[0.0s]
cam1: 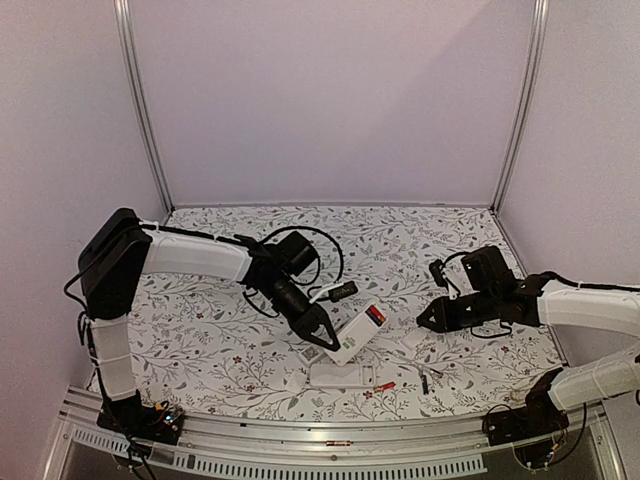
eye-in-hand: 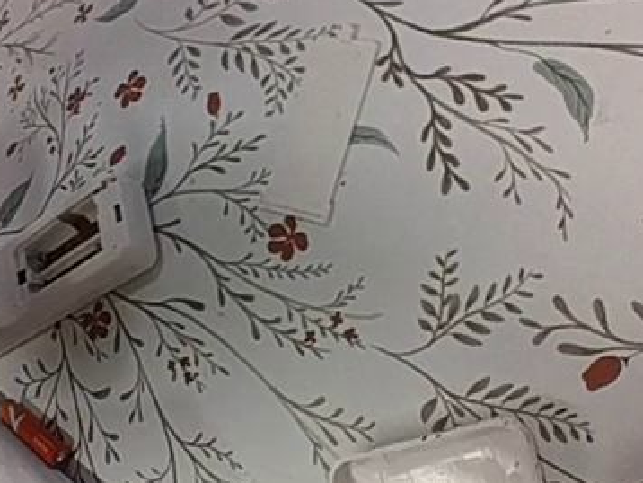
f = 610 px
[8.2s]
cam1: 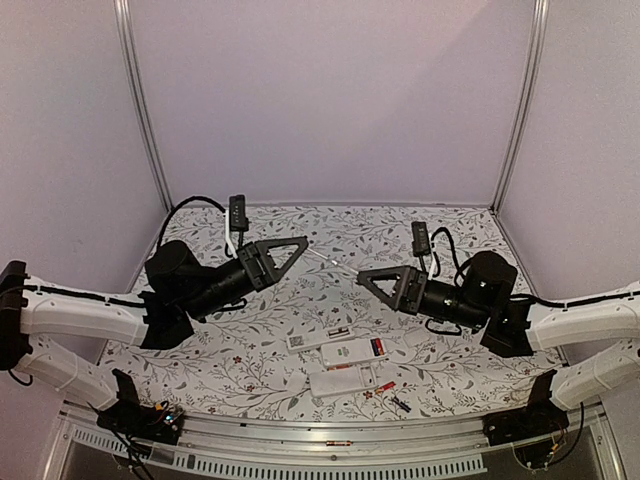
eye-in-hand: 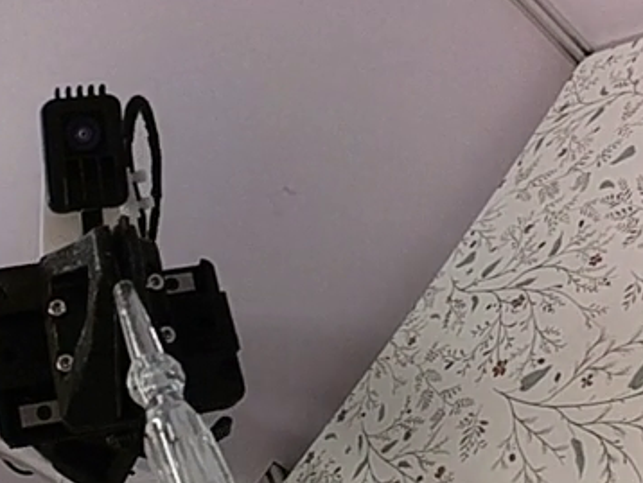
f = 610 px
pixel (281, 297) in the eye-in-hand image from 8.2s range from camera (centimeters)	75.8
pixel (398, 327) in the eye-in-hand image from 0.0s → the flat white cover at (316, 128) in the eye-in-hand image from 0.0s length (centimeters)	6.9
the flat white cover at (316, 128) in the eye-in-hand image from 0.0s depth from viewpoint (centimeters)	19.5
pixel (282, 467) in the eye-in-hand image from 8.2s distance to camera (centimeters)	77.0
